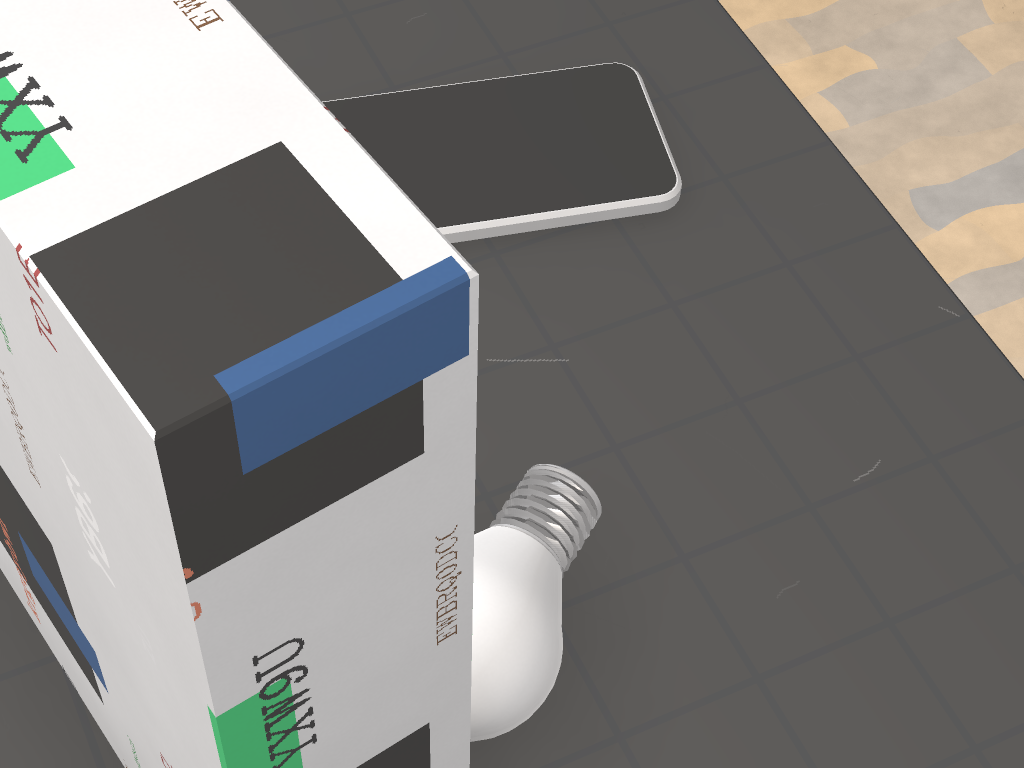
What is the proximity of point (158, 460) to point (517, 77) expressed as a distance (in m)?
0.422

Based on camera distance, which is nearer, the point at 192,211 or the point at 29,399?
the point at 192,211

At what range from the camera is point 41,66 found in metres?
0.300

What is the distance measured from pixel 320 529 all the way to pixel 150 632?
60mm

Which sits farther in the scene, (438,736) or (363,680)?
(438,736)

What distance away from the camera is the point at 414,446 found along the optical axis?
0.299 meters

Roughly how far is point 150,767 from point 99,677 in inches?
1.01

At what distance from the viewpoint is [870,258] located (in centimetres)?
61.9

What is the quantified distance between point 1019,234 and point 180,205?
1.628 m

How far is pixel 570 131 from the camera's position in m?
0.642

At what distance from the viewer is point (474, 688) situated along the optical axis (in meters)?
0.467

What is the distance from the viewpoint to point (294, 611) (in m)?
0.313

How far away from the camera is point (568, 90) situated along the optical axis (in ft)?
2.149

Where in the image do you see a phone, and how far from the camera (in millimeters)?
(521,149), 636 millimeters

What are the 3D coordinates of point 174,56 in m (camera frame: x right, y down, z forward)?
(-0.057, -0.055, 0.303)

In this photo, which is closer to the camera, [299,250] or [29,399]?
[299,250]

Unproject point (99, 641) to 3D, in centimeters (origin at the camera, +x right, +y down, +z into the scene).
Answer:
(-9.5, 5.9, 41.3)

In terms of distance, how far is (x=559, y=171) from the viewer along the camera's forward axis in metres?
0.630
